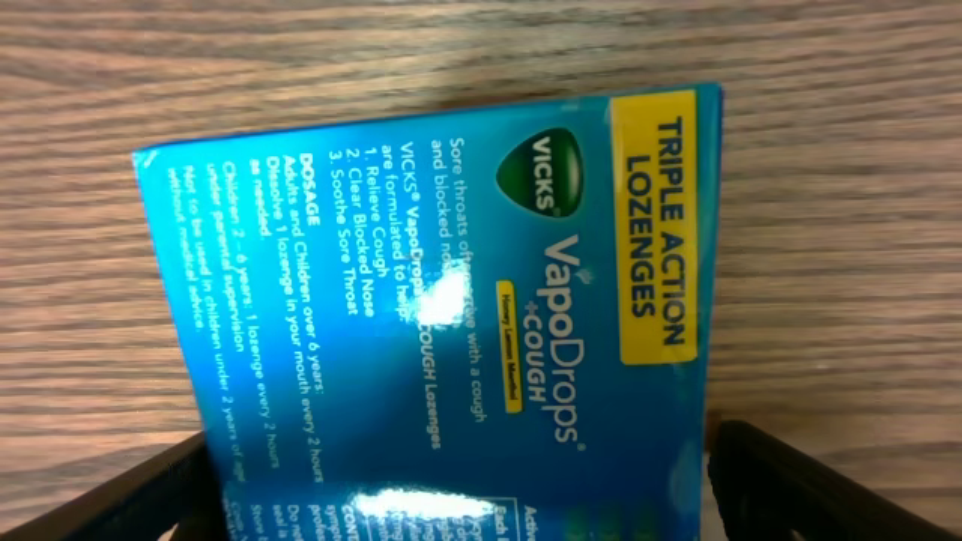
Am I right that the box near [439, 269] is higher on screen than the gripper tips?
Yes
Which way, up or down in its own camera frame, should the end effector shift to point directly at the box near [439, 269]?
Up
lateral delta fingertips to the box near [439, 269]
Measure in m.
Left 0.005 m
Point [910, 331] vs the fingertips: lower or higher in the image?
Higher
